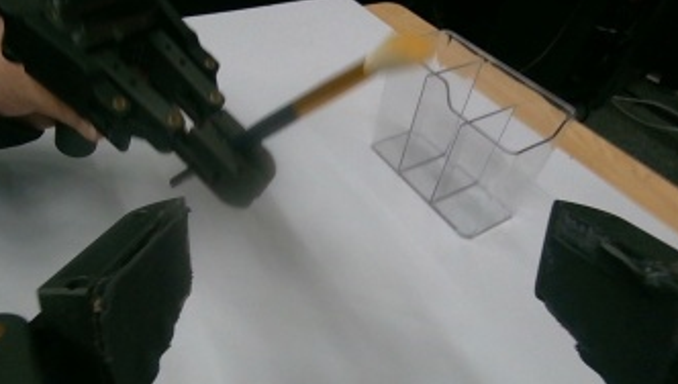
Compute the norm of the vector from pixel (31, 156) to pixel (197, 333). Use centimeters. Roughly 21.3 cm
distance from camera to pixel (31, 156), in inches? Roughly 13.5 in
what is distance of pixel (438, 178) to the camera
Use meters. Roughly 0.343 m
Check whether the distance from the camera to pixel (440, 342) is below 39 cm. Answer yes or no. Yes
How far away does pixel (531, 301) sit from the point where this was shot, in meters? Roughly 0.308 m
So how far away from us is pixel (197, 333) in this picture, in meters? Roughly 0.258 m
